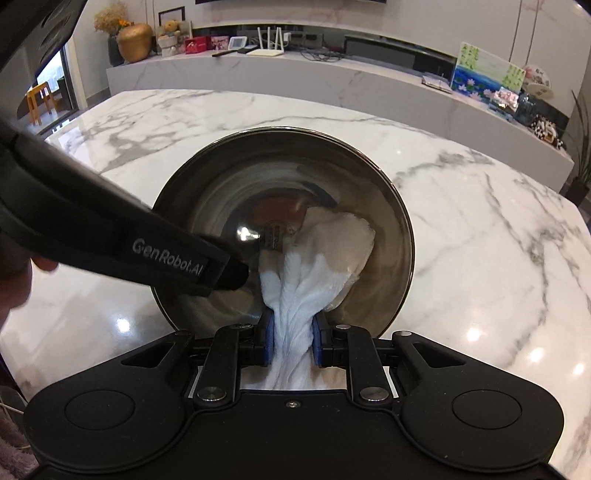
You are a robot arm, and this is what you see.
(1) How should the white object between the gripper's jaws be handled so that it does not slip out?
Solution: Keep the jaws firmly closed on it
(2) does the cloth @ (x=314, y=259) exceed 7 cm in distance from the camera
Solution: yes
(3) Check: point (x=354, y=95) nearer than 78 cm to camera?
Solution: no
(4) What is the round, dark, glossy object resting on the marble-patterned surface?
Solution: A bowl
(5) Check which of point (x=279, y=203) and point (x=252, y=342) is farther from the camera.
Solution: Point (x=279, y=203), by depth.
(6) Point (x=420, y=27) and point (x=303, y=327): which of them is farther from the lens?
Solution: My answer is point (x=420, y=27).
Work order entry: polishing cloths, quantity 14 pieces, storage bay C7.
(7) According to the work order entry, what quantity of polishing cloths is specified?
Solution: 14 pieces
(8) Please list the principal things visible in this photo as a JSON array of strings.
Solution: ["robot gripper", "bowl", "white cloth", "marble-patterned table", "brown vase", "dried flowers", "white router", "grey shelf"]
